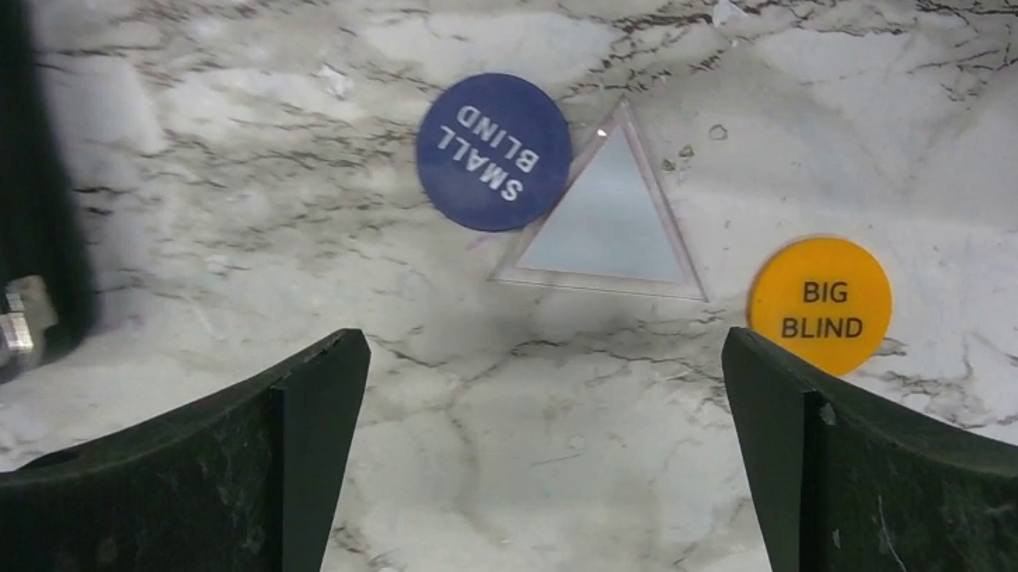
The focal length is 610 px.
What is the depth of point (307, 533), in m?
0.115
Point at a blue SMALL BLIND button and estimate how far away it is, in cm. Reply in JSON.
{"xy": [494, 150], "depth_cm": 18.4}
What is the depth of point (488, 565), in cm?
21.3
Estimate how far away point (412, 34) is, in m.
0.185
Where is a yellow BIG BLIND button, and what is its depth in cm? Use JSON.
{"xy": [819, 304], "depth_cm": 20.3}
